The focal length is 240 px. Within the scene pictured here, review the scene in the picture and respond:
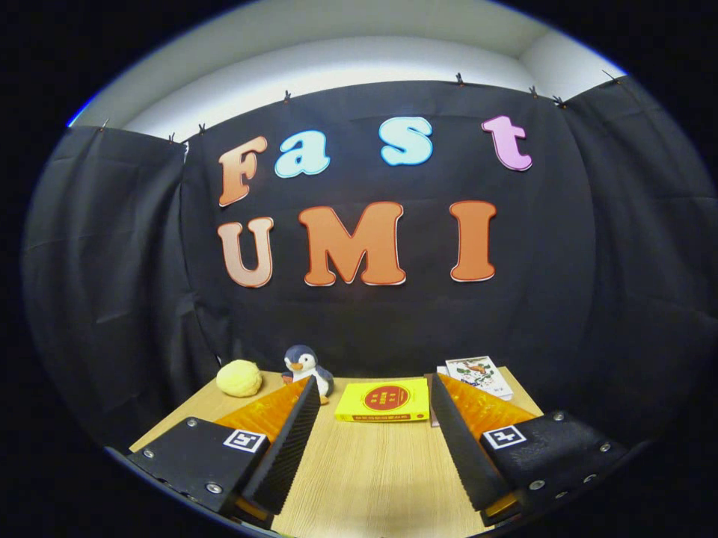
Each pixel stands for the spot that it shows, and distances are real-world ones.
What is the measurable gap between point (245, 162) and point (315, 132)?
1.238ft

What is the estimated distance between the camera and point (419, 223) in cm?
81.0

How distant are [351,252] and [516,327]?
0.705 m

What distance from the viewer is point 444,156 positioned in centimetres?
75.9

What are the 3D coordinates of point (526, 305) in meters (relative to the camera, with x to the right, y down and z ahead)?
(0.614, 0.151, 0.743)

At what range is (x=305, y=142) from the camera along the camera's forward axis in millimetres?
888

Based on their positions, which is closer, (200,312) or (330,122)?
(330,122)

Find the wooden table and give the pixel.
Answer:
[366, 478]

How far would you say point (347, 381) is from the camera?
793mm

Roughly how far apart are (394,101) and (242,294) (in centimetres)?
118.3

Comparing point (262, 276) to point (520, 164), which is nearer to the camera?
point (520, 164)

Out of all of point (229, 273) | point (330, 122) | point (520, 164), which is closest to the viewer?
point (520, 164)

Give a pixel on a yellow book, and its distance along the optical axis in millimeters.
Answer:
(384, 400), 601 millimeters

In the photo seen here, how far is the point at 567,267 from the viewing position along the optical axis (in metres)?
0.682

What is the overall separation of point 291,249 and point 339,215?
248mm

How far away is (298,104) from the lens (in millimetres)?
881

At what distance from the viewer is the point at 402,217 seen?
2.699ft

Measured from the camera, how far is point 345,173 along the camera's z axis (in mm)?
858

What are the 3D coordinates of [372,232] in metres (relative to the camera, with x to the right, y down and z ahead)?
(0.048, -0.150, 0.853)
